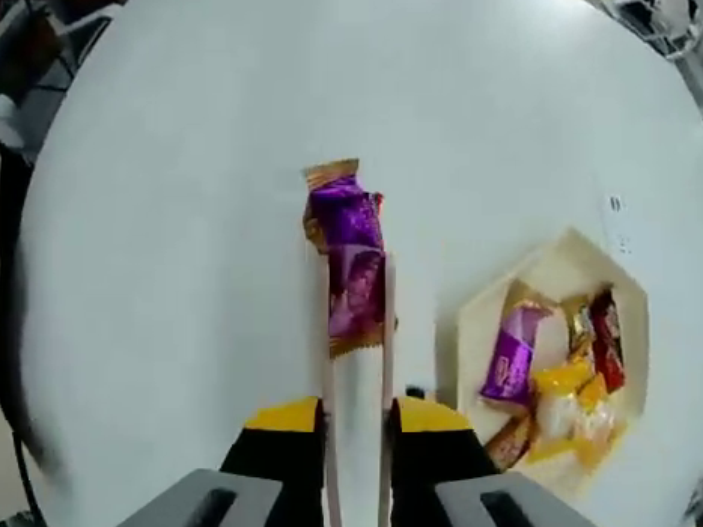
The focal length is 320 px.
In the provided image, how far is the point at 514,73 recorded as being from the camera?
0.823ft

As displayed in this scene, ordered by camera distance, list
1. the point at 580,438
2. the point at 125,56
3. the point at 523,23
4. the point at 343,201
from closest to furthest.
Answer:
the point at 343,201
the point at 580,438
the point at 125,56
the point at 523,23

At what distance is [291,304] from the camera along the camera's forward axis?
19.4 centimetres

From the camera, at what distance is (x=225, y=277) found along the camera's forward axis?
0.633 ft

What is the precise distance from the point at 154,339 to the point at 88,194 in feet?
0.451

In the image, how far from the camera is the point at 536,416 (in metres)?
0.167

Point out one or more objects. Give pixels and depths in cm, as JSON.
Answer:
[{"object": "hexagonal beige tray", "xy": [542, 273], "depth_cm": 19.8}, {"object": "purple snack packet", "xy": [351, 256], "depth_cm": 11.9}, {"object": "white table", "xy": [203, 179], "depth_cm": 20.3}]

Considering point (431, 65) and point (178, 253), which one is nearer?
point (178, 253)

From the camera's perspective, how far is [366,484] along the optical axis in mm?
176

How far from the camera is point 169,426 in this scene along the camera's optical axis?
0.560 ft

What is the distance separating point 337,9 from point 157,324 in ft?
1.068

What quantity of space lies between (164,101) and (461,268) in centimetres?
27.4

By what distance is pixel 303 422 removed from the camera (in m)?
0.084

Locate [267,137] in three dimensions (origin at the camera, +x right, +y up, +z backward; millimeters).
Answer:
(-62, 91, -212)

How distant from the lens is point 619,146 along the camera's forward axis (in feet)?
0.828

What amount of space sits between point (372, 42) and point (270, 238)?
20.2 cm

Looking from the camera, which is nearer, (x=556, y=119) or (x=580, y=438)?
(x=580, y=438)

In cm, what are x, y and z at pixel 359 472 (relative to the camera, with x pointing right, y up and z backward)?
(0.4, -13.7, -17.7)
